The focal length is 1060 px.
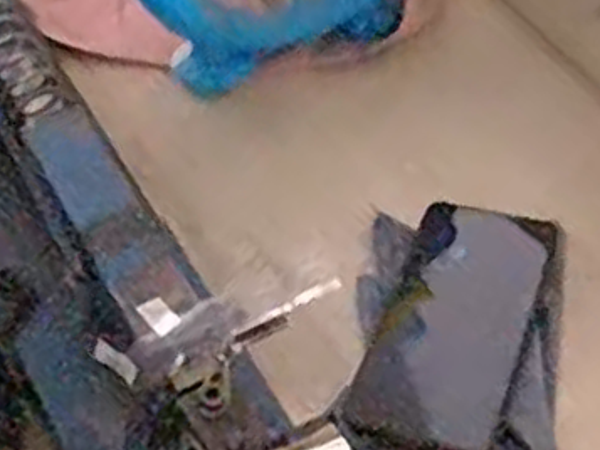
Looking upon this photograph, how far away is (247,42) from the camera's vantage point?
71.5 cm

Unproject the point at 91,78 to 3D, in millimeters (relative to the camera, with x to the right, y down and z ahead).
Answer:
(-137, -97, 693)

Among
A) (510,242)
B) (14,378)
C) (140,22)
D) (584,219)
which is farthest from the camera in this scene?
(140,22)

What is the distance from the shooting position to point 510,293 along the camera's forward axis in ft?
1.918

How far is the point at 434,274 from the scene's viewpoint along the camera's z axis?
596 mm

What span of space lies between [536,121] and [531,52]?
5.9 centimetres

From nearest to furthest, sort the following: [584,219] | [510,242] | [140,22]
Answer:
1. [510,242]
2. [584,219]
3. [140,22]

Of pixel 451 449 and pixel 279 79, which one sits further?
pixel 279 79

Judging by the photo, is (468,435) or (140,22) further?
(140,22)

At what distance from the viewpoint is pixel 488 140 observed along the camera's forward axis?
69.5cm

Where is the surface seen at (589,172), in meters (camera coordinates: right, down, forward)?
(0.184, -0.034, 0.687)

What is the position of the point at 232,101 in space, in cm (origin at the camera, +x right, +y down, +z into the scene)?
(-4.5, -8.3, 71.3)

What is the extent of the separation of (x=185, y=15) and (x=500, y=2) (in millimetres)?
237

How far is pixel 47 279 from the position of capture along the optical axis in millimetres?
523

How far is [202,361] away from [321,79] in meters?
0.362

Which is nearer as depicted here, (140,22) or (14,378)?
(14,378)

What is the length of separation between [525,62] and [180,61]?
9.24 inches

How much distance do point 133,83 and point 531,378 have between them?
0.323m

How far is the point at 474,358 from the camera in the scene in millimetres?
563

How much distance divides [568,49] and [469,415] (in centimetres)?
30.2

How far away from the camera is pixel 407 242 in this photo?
61.6 cm

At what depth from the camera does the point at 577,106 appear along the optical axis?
0.718 m

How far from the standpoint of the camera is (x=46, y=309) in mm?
522
